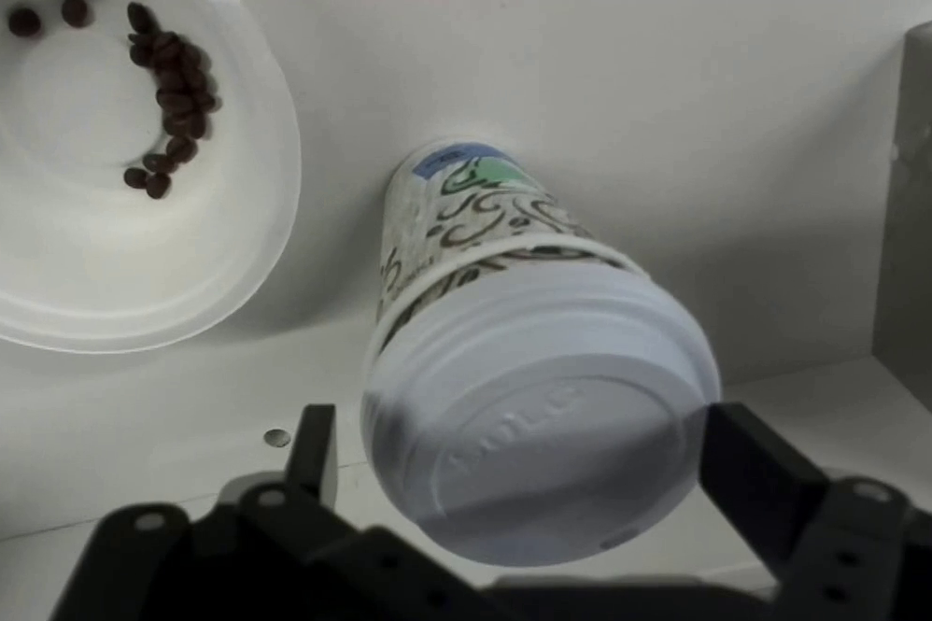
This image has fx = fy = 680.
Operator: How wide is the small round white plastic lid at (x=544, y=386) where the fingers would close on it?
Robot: 8.0 cm
